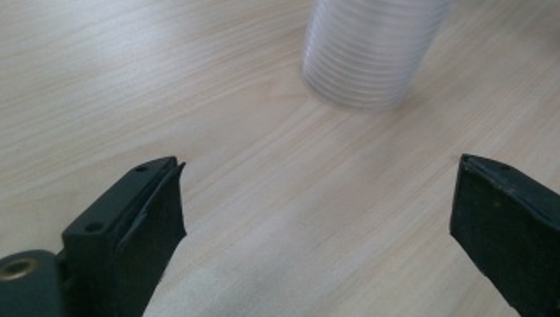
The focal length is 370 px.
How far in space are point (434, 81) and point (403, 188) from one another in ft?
0.318

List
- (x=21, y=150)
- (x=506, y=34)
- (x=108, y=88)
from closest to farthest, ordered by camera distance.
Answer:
(x=21, y=150), (x=108, y=88), (x=506, y=34)

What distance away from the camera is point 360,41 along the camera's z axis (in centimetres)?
18.4

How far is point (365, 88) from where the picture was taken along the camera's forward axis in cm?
20.5

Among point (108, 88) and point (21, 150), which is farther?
point (108, 88)

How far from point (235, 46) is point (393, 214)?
148 mm

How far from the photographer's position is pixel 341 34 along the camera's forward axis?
0.610 feet

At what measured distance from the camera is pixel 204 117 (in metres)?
0.203

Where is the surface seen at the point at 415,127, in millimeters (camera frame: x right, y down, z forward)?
(81, -19, 219)

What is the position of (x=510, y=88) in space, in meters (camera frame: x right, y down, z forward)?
(0.162, -0.049, 0.254)

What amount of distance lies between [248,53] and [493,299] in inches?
7.57

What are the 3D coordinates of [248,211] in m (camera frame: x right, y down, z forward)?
(-0.015, 0.025, 0.172)

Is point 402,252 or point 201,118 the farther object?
point 201,118

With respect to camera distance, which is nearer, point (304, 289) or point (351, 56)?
point (304, 289)

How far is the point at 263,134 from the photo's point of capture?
0.201 m

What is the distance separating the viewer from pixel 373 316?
15.0cm

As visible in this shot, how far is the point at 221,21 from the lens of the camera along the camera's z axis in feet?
0.849

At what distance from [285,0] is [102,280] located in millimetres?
267

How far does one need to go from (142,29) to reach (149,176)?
19.2cm

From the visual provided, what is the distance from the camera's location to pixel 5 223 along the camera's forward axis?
15.5cm

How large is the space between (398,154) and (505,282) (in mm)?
130

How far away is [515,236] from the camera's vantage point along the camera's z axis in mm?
74

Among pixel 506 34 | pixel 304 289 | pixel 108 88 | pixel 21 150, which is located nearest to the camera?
pixel 304 289
